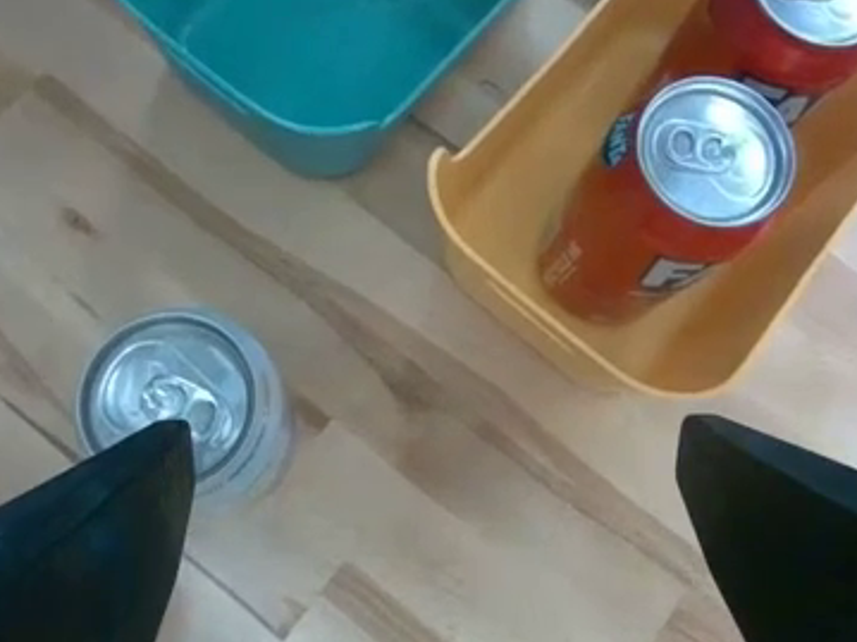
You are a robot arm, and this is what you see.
Weighing the red soda can at (681, 192) against the orange bin at (500, 184) for camera distance, the nearer is the red soda can.
Width-wise, the red soda can at (681, 192) comes in at 2.3 in.
The depth of the silver can at (182, 368) is 9.3 in.
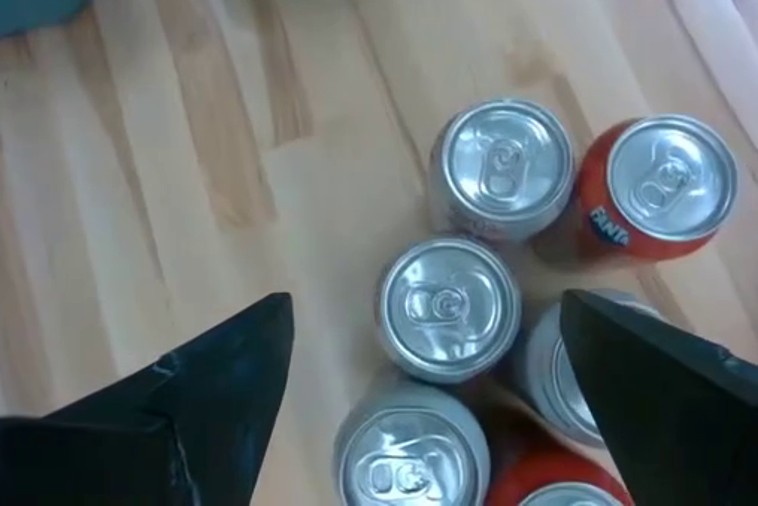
Width-wise, the silver can at (448, 294) comes in at 2.3 in.
The depth of the silver-grey soda can at (502, 157) is 8.0 in.
